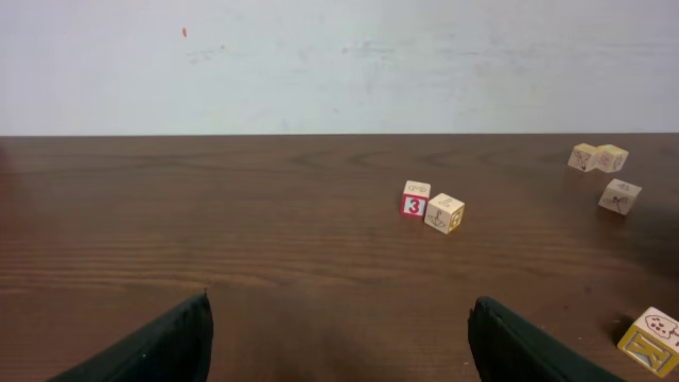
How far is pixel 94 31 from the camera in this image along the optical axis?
1.704ft

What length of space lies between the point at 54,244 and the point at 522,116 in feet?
2.303

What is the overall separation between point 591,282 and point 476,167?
0.236 m

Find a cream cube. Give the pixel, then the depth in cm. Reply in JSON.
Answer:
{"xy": [620, 195], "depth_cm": 41.0}

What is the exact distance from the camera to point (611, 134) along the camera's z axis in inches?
25.08

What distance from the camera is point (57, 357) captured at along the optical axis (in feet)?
0.843

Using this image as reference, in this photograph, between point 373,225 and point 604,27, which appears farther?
point 604,27

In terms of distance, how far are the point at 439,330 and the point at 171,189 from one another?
37.6 cm

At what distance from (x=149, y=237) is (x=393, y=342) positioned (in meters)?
0.282

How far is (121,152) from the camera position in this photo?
0.557 m

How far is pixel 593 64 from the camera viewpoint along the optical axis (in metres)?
0.566

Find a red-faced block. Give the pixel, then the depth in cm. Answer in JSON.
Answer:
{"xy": [417, 198], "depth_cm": 39.5}

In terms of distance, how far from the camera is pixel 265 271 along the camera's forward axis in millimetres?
335

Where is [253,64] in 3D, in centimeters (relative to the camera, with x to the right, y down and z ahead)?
(-14.2, -20.4, 54.9)

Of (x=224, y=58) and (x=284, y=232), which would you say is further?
(x=224, y=58)

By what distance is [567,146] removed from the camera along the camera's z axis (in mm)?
585

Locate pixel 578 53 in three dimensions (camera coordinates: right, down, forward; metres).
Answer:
(0.386, -0.225, 0.556)

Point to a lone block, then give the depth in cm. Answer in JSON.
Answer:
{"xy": [653, 340], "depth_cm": 24.4}

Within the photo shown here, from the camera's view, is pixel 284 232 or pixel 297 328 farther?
pixel 284 232

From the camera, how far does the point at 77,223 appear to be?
1.305 feet
